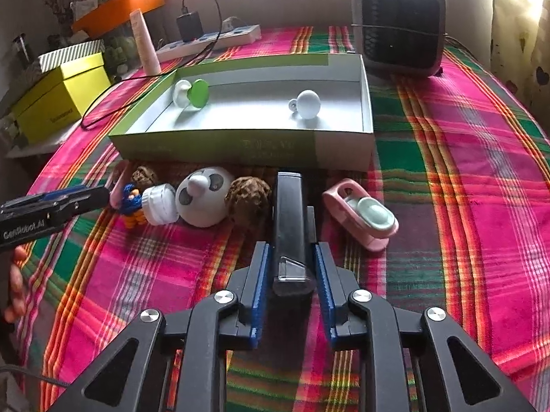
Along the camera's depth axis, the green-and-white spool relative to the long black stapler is farther.
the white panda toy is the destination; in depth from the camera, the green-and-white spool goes closer
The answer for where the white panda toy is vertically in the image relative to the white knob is down.
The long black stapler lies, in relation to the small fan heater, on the left side of it in the image.
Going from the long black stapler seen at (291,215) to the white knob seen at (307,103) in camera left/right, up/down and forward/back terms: 1.5 cm to the right, 8.6 cm up and 8.0 cm forward.
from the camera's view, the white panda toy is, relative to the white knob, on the left.
